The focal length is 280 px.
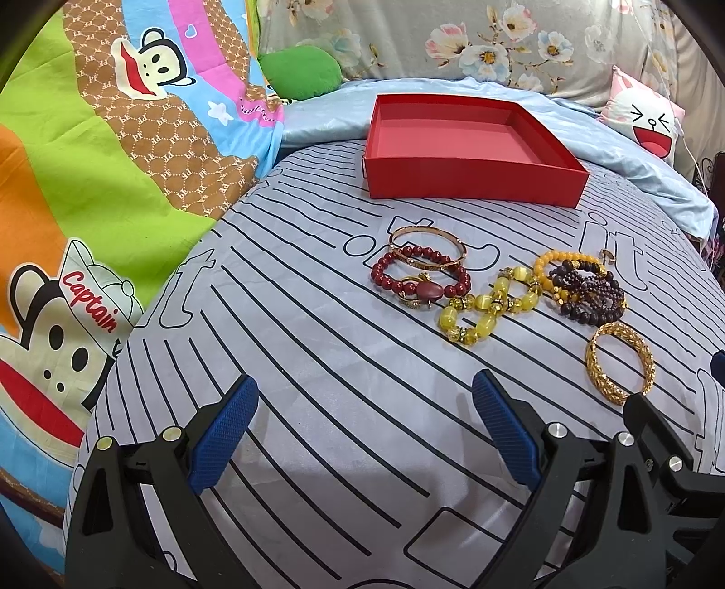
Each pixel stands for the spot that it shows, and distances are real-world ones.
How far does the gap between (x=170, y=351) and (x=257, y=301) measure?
7.7cm

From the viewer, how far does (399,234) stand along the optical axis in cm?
22.1

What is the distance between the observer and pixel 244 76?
1.572ft

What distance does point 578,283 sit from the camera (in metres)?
0.148

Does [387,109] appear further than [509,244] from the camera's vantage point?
Yes

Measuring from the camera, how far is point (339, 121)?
0.417 metres

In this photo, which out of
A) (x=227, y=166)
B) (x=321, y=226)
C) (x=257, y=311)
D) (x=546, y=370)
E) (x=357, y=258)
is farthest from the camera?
(x=227, y=166)

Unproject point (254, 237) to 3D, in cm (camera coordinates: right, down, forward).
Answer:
(-10.3, -5.4, 24.8)

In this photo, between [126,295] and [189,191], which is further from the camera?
[189,191]

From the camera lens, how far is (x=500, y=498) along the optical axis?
0.087 meters

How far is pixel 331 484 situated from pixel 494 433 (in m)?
0.074

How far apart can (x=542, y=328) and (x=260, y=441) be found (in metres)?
0.172

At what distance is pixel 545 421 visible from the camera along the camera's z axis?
4.23 inches

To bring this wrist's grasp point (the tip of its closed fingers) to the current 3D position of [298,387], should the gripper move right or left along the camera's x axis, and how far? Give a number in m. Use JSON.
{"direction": "left", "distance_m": 0.034}

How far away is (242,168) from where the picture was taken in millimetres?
359

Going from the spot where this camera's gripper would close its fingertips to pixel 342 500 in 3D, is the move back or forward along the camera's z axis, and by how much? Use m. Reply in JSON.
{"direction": "back", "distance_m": 0.033}

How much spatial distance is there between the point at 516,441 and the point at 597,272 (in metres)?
0.175

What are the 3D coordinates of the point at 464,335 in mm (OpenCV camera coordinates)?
(57, 23, 147)

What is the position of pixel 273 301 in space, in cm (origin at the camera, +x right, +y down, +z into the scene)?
(-6.1, 0.5, 18.6)

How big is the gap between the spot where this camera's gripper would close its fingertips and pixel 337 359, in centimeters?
2.4

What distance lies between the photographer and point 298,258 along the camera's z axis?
21.7 centimetres

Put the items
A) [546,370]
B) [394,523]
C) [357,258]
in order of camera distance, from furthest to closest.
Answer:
[357,258], [546,370], [394,523]

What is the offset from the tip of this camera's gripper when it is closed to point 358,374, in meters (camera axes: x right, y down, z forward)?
(-0.002, 0.008, 0.012)

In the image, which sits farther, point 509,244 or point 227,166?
point 227,166

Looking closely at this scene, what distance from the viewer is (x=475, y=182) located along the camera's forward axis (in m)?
0.238

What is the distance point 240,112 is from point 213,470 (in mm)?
616

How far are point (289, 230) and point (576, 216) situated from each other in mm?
297
